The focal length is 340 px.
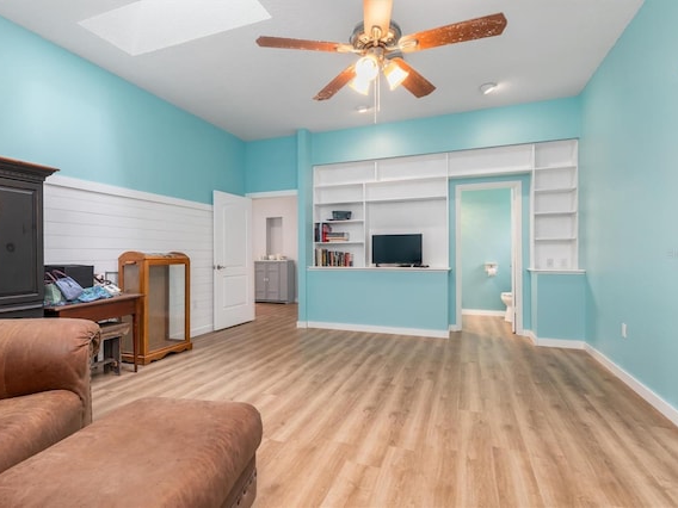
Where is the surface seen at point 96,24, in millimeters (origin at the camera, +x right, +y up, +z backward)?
(-2045, 1933, -2816)

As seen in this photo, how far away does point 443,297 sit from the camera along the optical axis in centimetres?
468

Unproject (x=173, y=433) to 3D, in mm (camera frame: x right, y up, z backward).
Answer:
(-569, -618, -1160)

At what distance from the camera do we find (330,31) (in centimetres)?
295

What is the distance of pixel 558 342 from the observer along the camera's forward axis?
4.24m

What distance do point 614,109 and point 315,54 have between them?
284 cm

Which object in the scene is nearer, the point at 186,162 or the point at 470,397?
the point at 470,397

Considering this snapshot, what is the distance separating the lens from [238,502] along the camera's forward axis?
1.28m

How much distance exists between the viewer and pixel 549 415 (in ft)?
7.88

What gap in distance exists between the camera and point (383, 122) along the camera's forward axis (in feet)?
16.6

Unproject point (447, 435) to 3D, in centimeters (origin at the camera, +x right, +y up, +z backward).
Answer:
(66, -111, -212)

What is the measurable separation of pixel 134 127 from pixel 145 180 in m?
0.59

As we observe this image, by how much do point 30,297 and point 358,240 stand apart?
12.8 feet

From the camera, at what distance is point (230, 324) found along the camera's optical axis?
522cm

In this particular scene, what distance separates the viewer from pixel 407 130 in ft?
16.3

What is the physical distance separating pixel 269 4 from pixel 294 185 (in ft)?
9.87

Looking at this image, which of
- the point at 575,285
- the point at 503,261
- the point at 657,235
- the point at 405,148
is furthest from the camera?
the point at 503,261

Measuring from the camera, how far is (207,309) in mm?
4867

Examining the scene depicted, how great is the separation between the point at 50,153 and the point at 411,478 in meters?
3.78

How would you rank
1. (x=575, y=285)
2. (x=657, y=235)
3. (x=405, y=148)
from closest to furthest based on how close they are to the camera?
(x=657, y=235) → (x=575, y=285) → (x=405, y=148)

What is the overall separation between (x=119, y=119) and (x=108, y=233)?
1239 mm

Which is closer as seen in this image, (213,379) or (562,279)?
(213,379)
